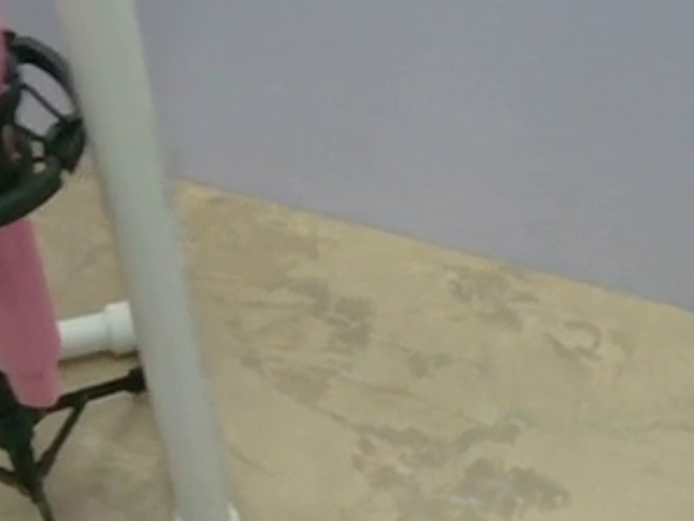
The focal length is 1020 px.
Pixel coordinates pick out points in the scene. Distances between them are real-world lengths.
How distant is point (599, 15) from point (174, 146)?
0.349 metres

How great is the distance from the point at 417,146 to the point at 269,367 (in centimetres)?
18.5

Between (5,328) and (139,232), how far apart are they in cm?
7.8

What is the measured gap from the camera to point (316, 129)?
74.0 cm

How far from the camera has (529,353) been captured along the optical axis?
665 mm

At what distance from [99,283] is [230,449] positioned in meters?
0.188

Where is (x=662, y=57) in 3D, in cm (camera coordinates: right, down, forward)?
(17.9, -11.5, 60.4)

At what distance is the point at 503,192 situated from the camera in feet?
2.311

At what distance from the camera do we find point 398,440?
611 millimetres

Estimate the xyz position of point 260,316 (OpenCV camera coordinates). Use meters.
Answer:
(-0.060, 0.039, 0.696)

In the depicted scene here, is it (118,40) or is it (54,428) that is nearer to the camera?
(118,40)

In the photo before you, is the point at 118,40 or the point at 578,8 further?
the point at 578,8

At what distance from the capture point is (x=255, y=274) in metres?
0.731

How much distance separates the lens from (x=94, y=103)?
34.0cm

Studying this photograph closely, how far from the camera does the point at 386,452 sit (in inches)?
23.81

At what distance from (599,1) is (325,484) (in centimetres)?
31.8

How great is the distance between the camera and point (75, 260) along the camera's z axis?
2.454 feet

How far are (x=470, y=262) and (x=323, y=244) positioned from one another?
0.108 meters

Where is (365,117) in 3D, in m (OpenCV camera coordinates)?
(0.011, -0.097, 0.716)

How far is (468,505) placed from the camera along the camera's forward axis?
22.59 inches
